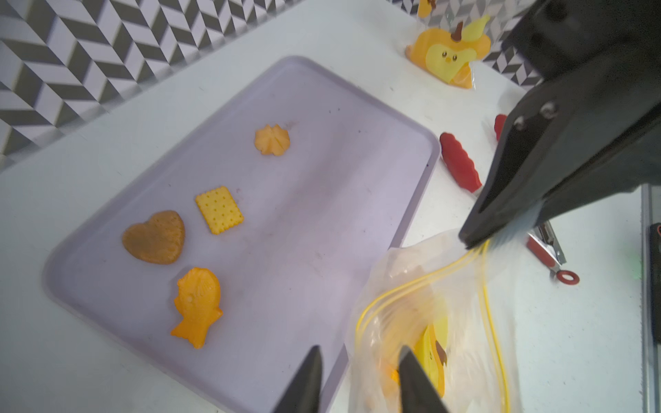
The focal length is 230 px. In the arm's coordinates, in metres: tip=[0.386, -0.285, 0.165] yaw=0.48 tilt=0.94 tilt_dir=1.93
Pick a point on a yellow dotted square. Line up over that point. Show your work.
Yellow dotted square: pixel (219, 210)
Going straight down, the gripper lands at: (319, 343)
Offset right in the picture ~ -0.119 m
Offset up in the picture ~ 0.126 m
Picture right, in the arm's axes = (cos(yaw), sin(yaw)) = (cos(0.48), sin(0.48)) = (0.887, 0.462)
Picture up, in the arm's axes = (-sin(yaw), cos(yaw)) = (-0.462, 0.887)
Move = offset right * picture right + offset up * picture up = -0.119 * (0.887, 0.462) + 0.126 * (-0.462, 0.887) = (-0.164, 0.057) m
New position = tip + move = (0.386, -0.285) + (-0.164, 0.057) = (0.222, -0.228) m
Distance to move = sqrt((-0.164)**2 + 0.057**2) = 0.174 m
Lined up to begin with (within 0.02 m)? 0.174 >= 0.02, so no
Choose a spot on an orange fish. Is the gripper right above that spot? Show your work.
Orange fish: pixel (196, 307)
Going straight down, the gripper lands at: (319, 343)
Offset right in the picture ~ -0.117 m
Offset up in the picture ~ 0.029 m
Picture right, in the arm's axes = (cos(yaw), sin(yaw)) = (cos(0.48), sin(0.48)) = (0.887, 0.462)
Picture up, in the arm's axes = (-sin(yaw), cos(yaw)) = (-0.462, 0.887)
Move = offset right * picture right + offset up * picture up = -0.117 * (0.887, 0.462) + 0.029 * (-0.462, 0.887) = (-0.117, -0.028) m
New position = tip + move = (0.386, -0.285) + (-0.117, -0.028) = (0.269, -0.313) m
Distance to move = sqrt((-0.117)**2 + (-0.028)**2) = 0.120 m
Lined up (within 0.02 m)? 0.120 >= 0.02, so no
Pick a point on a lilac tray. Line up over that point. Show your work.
Lilac tray: pixel (322, 200)
Going straight down, the gripper lands at: (319, 343)
Offset right in the picture ~ -0.002 m
Offset up in the picture ~ 0.152 m
Picture right, in the arm's axes = (cos(yaw), sin(yaw)) = (cos(0.48), sin(0.48)) = (0.887, 0.462)
Picture up, in the arm's axes = (-sin(yaw), cos(yaw)) = (-0.462, 0.887)
Move = offset right * picture right + offset up * picture up = -0.002 * (0.887, 0.462) + 0.152 * (-0.462, 0.887) = (-0.072, 0.134) m
New position = tip + move = (0.386, -0.285) + (-0.072, 0.134) = (0.314, -0.151) m
Distance to move = sqrt((-0.072)**2 + 0.134**2) = 0.152 m
Lined up to begin with (within 0.02 m)? 0.152 >= 0.02, so no
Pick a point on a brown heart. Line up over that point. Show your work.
Brown heart: pixel (154, 237)
Going straight down, the gripper lands at: (319, 343)
Offset right in the picture ~ -0.173 m
Offset up in the picture ~ 0.091 m
Picture right, in the arm's axes = (cos(yaw), sin(yaw)) = (cos(0.48), sin(0.48)) = (0.887, 0.462)
Picture up, in the arm's axes = (-sin(yaw), cos(yaw)) = (-0.462, 0.887)
Move = offset right * picture right + offset up * picture up = -0.173 * (0.887, 0.462) + 0.091 * (-0.462, 0.887) = (-0.195, 0.001) m
New position = tip + move = (0.386, -0.285) + (-0.195, 0.001) = (0.191, -0.284) m
Distance to move = sqrt((-0.195)**2 + 0.001**2) = 0.195 m
Lined up to begin with (within 0.02 m)? 0.195 >= 0.02, so no
